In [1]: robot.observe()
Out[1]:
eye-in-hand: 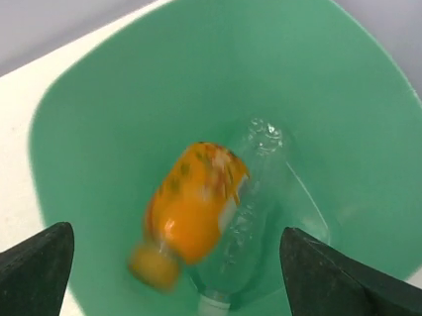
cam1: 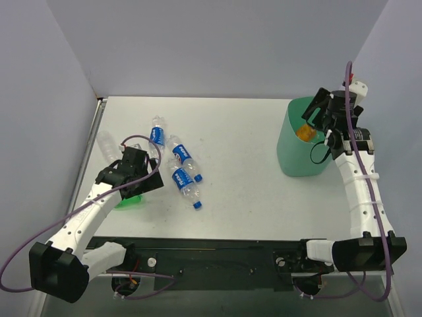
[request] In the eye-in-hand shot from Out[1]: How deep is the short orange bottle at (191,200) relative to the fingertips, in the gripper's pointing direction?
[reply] 10.8cm
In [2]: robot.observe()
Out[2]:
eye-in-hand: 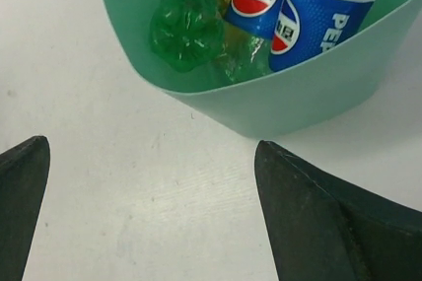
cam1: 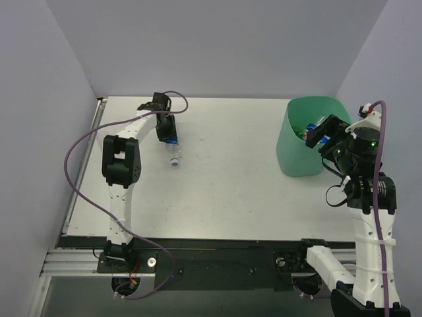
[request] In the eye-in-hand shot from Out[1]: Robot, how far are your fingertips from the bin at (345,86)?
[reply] 17.5cm
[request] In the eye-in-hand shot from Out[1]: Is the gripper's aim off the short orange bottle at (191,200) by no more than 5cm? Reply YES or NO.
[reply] NO
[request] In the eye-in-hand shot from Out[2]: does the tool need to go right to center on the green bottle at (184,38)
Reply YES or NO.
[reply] YES
